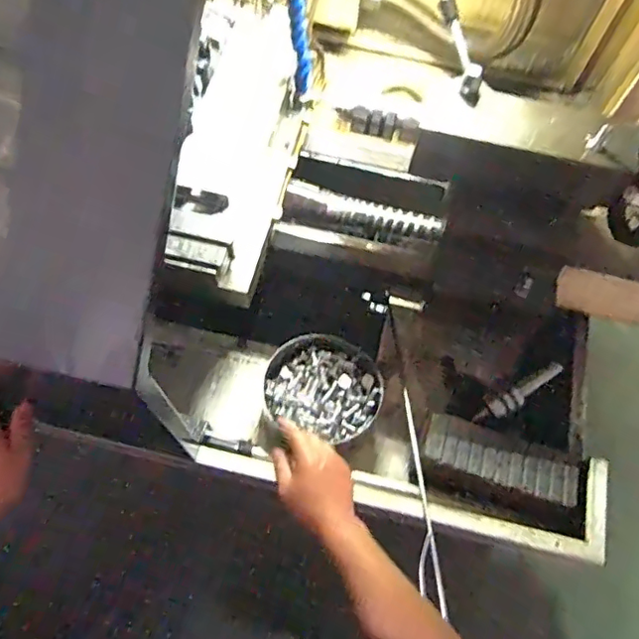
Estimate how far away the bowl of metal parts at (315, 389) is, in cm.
97.6
